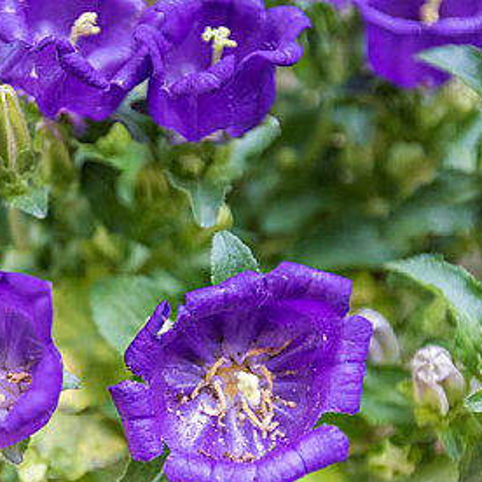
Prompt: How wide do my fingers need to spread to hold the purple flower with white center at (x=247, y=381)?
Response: roughly 4.8 cm

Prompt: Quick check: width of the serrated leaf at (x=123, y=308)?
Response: roughly 1.4 cm

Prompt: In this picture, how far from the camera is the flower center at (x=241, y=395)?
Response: roughly 29.4 cm

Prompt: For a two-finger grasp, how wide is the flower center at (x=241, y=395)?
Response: roughly 1.9 cm

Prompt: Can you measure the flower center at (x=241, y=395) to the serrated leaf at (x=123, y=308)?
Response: roughly 2.9 cm

